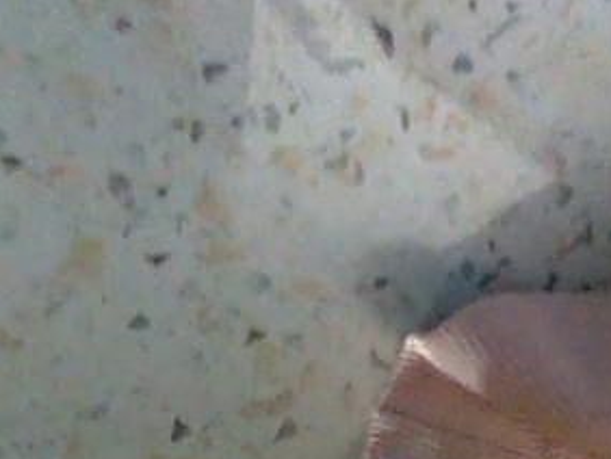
How far from the camera would you say the point at x=141, y=178 is? (in cm) Use a full sentence.

Along the camera's viewing axis, the point at x=141, y=178 is 7.7 cm out.

Along the viewing direction, how far away is the point at x=300, y=63? (in cm) Use a full sentence.

In this image, the depth of the point at x=300, y=63 is roughly 7.8 cm.

What's the range from the camera to the point at x=230, y=224? (in cm) Use a full sentence.

Measured from the camera, the point at x=230, y=224 is 7.9 cm away.

What's the depth of the point at x=326, y=111 in this frame? (in cm) Use a full sentence.

In this image, the depth of the point at x=326, y=111 is roughly 7.9 cm.

please estimate depth for the point at x=40, y=436
(in cm) Use a full sentence.

In this image, the depth of the point at x=40, y=436 is roughly 7.9 cm.

How far is the point at x=330, y=405 from where the picture was taken? (in cm) Use a full sentence.

The camera is separated from the point at x=330, y=405 by 8.5 cm.

Estimate depth: the point at x=347, y=44. (in cm) Use a full sentence.

Looking through the camera, the point at x=347, y=44 is about 7.8 cm away.

